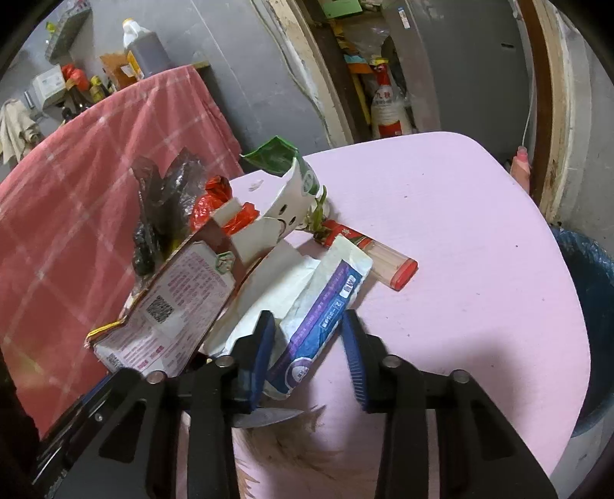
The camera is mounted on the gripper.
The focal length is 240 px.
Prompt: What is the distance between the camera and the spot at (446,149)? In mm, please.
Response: Approx. 199 millimeters

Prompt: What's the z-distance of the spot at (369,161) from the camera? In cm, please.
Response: Approx. 23.6 centimeters

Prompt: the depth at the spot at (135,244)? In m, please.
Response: Approx. 0.205 meters

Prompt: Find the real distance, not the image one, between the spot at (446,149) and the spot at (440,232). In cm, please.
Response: Approx. 12.8 centimeters

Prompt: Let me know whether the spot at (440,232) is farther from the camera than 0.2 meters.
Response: No

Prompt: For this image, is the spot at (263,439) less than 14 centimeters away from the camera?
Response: Yes

